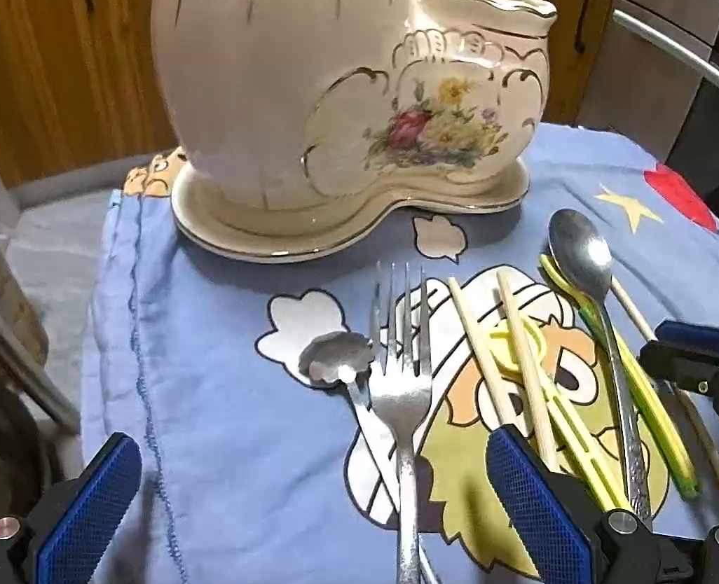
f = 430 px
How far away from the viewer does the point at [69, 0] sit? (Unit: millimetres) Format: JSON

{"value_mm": 591}

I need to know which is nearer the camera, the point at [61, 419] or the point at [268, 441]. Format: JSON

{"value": "point at [268, 441]"}

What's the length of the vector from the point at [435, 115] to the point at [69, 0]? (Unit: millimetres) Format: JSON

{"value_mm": 935}

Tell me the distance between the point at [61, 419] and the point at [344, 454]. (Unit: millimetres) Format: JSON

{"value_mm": 518}

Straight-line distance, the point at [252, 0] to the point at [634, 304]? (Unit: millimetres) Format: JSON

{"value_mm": 221}

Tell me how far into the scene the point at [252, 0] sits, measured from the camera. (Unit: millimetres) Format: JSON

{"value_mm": 95}

